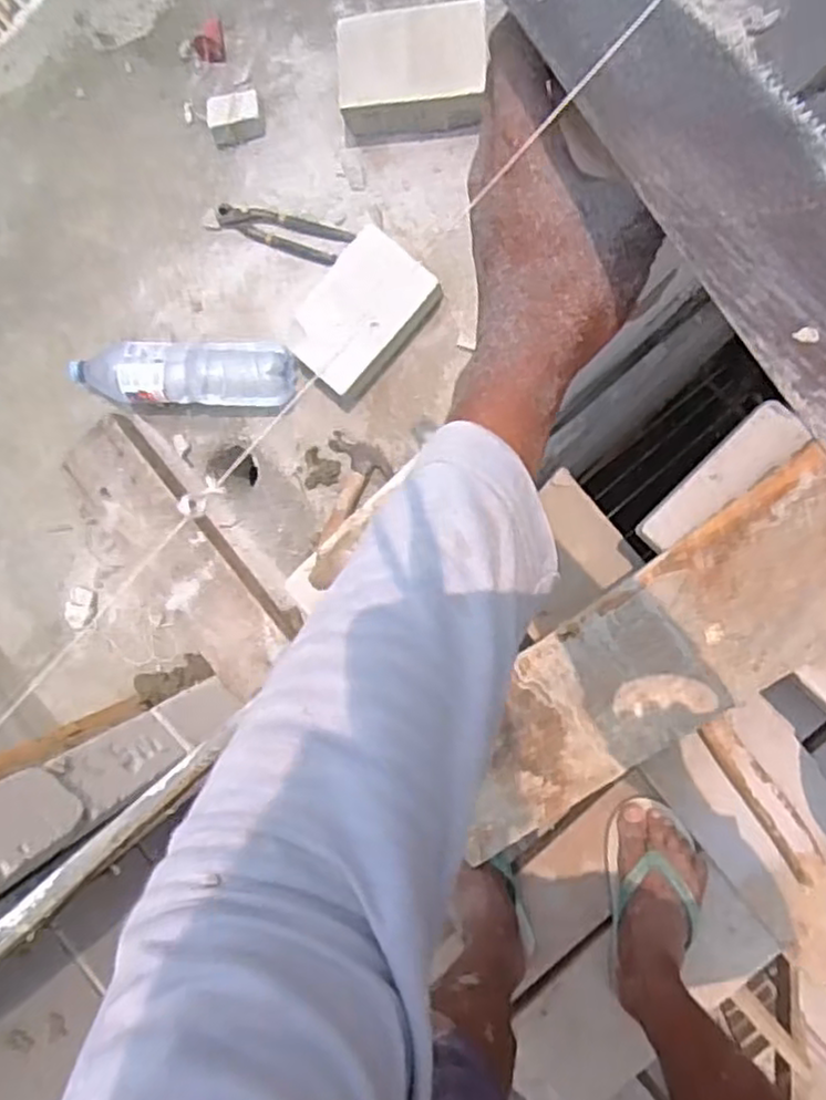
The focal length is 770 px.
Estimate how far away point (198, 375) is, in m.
1.085
